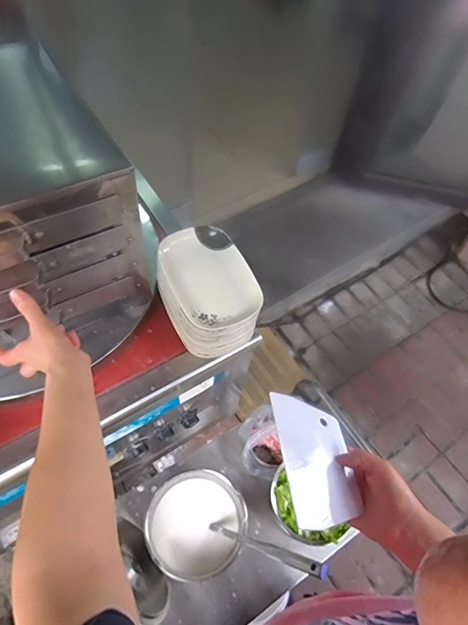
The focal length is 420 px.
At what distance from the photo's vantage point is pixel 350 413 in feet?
4.410

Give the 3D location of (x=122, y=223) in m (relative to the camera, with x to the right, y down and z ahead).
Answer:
(-0.140, -0.112, 0.527)

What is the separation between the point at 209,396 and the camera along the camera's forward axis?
92.7 cm

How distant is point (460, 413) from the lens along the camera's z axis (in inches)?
51.90

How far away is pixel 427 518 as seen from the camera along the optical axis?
0.412 metres

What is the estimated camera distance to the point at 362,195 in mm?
1454

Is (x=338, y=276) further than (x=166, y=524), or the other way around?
(x=338, y=276)

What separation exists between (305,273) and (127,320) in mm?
981

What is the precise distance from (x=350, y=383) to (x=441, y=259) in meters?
0.553

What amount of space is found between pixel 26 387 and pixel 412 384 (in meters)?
1.174

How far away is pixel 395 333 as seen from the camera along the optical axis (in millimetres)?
1415

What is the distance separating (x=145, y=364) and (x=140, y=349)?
1.06 inches

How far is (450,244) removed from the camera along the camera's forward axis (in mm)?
1434

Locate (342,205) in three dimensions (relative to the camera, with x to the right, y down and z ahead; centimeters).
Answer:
(38.6, -38.1, 148.3)

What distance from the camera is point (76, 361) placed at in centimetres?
46.5

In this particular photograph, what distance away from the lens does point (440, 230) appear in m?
1.425

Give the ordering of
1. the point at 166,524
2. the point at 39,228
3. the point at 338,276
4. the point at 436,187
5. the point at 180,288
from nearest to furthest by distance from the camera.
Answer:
the point at 39,228 < the point at 180,288 < the point at 166,524 < the point at 436,187 < the point at 338,276

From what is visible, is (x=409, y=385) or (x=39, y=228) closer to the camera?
(x=39, y=228)

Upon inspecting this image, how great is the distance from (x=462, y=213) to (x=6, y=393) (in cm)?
139.0

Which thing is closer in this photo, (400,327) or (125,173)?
(125,173)

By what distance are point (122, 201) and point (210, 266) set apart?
0.191m

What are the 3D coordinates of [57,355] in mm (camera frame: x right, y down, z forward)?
(-191, 47, 454)

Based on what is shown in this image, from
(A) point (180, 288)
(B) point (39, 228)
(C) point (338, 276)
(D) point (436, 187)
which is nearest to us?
(B) point (39, 228)
